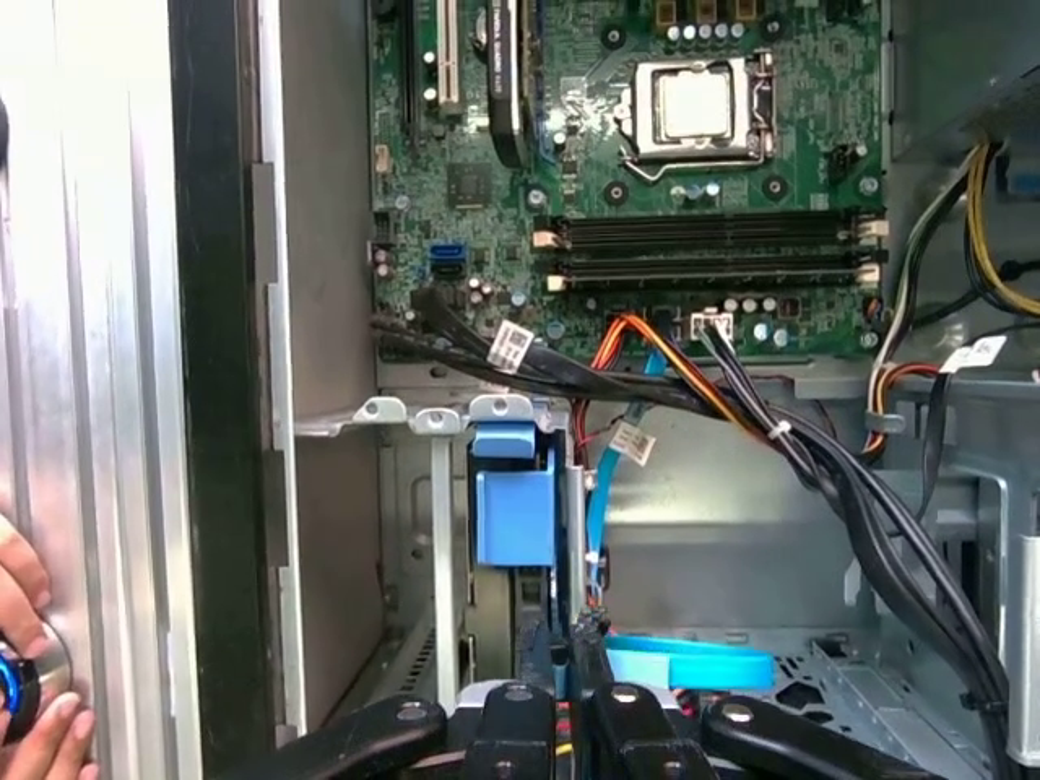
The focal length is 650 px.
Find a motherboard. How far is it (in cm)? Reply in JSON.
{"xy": [670, 161], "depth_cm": 30.5}
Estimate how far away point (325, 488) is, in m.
0.255
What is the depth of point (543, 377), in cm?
25.5
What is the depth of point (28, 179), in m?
0.350
